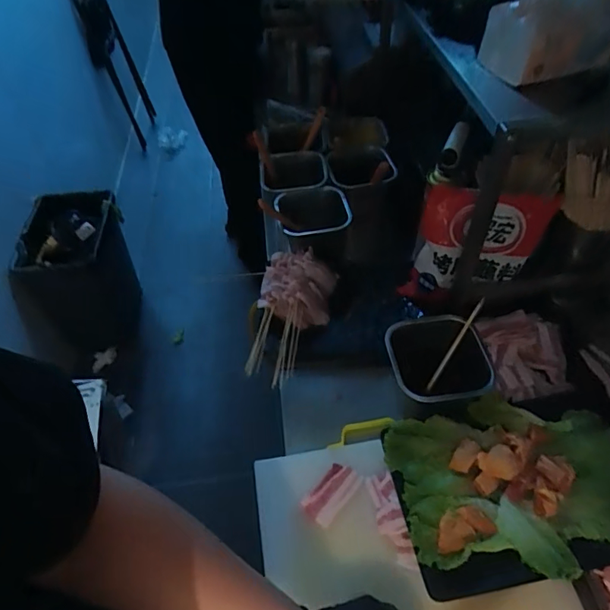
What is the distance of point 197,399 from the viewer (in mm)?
1609

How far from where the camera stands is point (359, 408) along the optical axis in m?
0.728

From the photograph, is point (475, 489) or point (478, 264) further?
point (478, 264)

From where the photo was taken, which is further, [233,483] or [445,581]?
[233,483]

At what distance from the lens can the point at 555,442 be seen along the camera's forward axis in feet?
1.956

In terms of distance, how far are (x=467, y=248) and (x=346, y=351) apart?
0.808 feet

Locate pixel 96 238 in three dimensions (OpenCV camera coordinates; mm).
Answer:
(-695, -221, 1574)

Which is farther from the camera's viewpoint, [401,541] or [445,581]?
[401,541]

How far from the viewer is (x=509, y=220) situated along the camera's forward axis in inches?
26.52

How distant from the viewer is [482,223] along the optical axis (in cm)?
64.5

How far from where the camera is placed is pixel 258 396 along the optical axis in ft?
5.352

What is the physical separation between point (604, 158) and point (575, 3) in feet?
0.646

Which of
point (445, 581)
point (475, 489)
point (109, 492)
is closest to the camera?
point (109, 492)

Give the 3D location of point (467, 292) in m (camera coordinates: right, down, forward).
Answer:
(0.261, -0.020, 0.762)

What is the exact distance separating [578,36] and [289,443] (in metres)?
0.643

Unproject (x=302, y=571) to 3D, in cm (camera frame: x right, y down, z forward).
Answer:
(-0.2, 30.9, 54.9)

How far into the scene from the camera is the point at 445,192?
650mm

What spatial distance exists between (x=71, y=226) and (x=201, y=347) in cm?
60.1

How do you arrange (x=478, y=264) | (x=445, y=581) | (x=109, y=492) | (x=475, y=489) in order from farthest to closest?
(x=478, y=264)
(x=475, y=489)
(x=445, y=581)
(x=109, y=492)

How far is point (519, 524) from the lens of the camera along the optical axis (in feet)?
1.732

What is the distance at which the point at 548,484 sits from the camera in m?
0.559

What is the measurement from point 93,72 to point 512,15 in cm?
181.7
